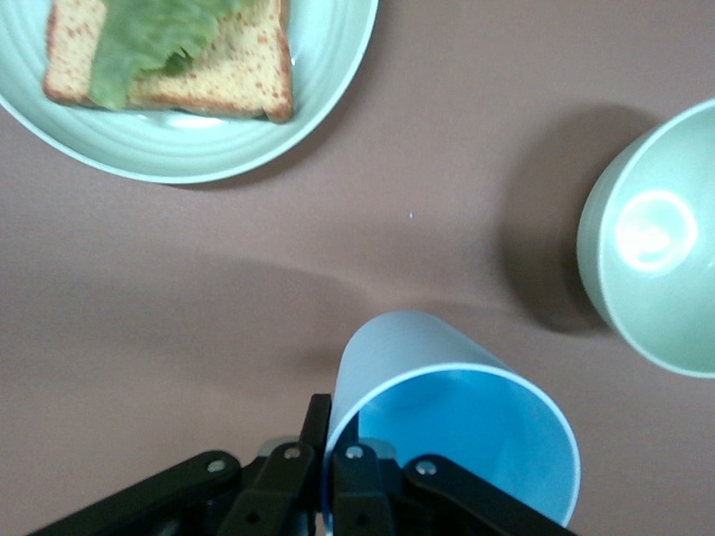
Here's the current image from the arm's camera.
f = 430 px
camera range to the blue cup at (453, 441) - 18.7cm
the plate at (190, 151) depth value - 22.3cm
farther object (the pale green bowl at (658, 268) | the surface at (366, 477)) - the pale green bowl at (658, 268)
